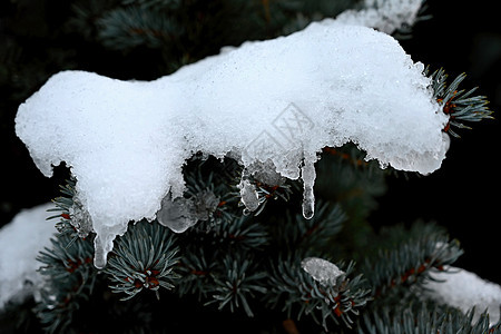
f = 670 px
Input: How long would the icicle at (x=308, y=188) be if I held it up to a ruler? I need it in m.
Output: Estimated 0.030m.
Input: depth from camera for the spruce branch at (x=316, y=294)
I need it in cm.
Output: Depth: 39.4cm.
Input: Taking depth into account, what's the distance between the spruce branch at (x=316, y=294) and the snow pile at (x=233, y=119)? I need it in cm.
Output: Looks like 12.0cm.
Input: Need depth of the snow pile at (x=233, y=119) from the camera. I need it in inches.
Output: About 13.7in.
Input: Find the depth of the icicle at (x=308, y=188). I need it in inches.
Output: Estimated at 13.8in.
